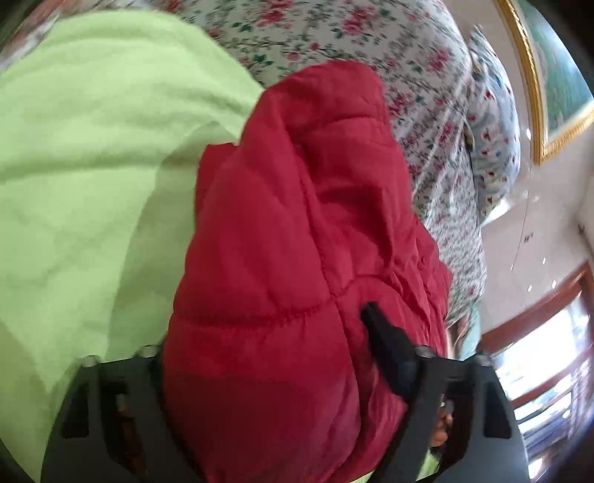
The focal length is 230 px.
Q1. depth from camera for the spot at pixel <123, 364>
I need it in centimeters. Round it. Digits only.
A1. 6

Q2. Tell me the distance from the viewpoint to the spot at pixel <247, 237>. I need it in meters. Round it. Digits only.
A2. 0.08

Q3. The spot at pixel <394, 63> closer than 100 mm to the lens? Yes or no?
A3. no

